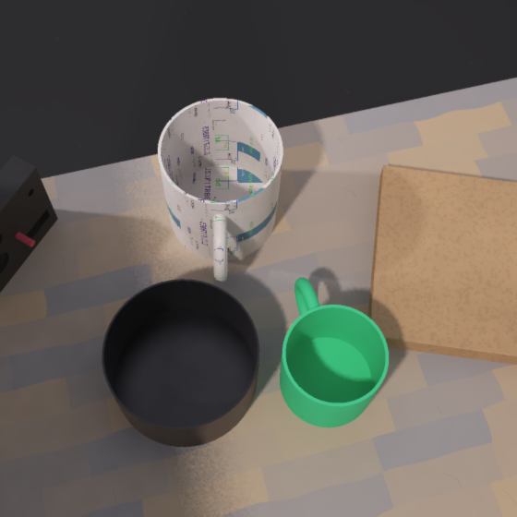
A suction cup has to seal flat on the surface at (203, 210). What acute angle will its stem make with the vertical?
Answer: 90 degrees
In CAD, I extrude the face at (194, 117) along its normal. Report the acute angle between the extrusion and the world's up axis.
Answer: 90 degrees
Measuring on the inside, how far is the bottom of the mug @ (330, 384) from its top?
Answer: 6.3 cm
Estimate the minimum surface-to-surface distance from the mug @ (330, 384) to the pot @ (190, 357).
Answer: 1.6 cm
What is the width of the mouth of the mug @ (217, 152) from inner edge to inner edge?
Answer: 9.1 cm
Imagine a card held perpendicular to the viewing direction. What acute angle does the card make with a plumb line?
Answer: 65 degrees
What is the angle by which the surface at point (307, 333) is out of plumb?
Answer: 1 degree
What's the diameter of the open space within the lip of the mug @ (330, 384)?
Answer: 7.3 cm
